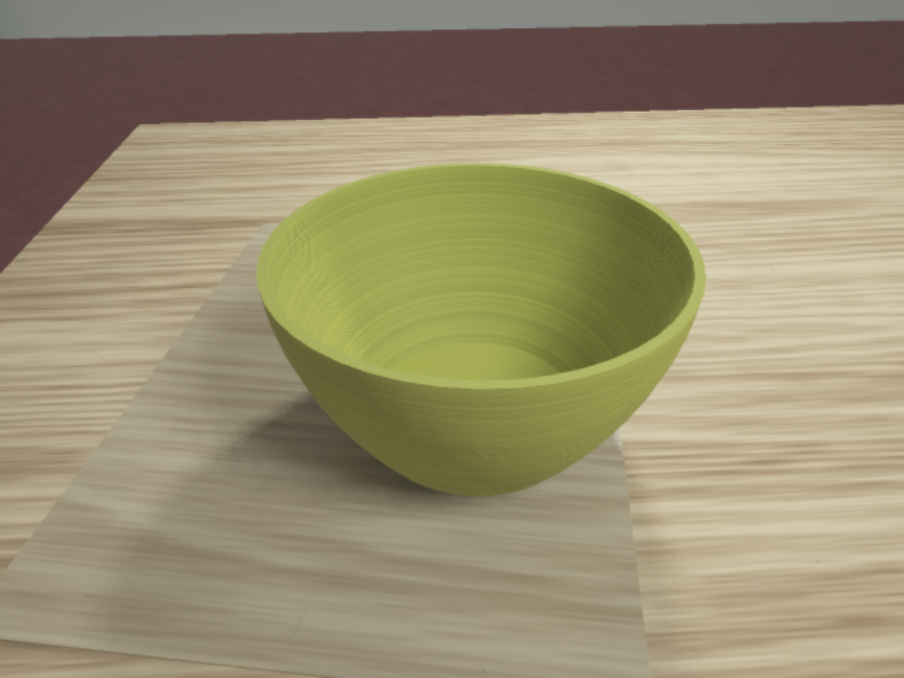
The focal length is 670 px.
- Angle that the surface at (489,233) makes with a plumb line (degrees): 18
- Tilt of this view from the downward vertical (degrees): 53
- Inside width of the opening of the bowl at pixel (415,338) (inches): 7.8
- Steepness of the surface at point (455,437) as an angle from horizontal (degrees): 76
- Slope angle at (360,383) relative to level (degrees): 85
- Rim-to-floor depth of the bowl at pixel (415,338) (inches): 4.1
